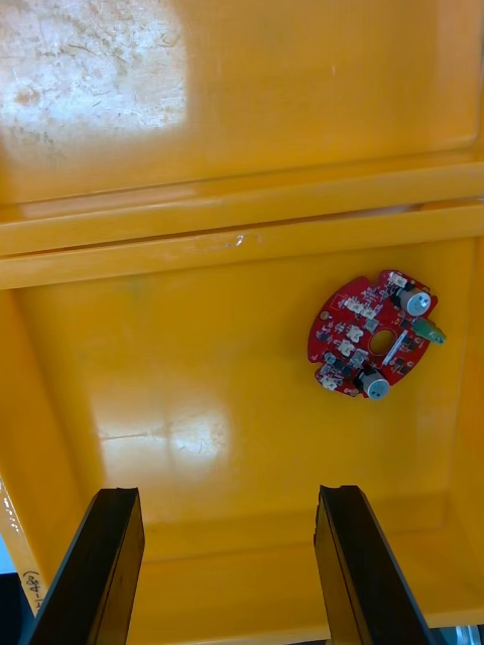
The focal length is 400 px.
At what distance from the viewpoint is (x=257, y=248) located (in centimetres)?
18.6

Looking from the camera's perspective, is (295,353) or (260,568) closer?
(295,353)

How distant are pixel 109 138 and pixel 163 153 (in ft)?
0.10

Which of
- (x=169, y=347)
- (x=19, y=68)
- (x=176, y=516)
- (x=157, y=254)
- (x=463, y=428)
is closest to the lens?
(x=157, y=254)

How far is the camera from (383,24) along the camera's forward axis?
8.30 inches

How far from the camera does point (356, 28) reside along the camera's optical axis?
21.1 cm

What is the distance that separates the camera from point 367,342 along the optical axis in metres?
0.27

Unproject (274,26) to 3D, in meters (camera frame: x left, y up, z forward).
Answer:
(-0.023, 0.153, 0.209)

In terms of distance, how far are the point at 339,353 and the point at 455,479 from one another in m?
0.16

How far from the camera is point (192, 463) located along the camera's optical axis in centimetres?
30.6

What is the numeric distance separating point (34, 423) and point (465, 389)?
1.000 feet

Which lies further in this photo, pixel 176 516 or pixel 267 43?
pixel 176 516

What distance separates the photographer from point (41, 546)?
0.842 ft

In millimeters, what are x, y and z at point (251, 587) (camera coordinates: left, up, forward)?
(-16, -222, 317)

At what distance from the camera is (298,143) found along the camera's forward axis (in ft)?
0.75

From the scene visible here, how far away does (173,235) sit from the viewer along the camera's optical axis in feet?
0.61

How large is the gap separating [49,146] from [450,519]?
1.340ft

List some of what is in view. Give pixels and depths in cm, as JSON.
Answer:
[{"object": "circuit board", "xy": [375, 335], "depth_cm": 26.8}]
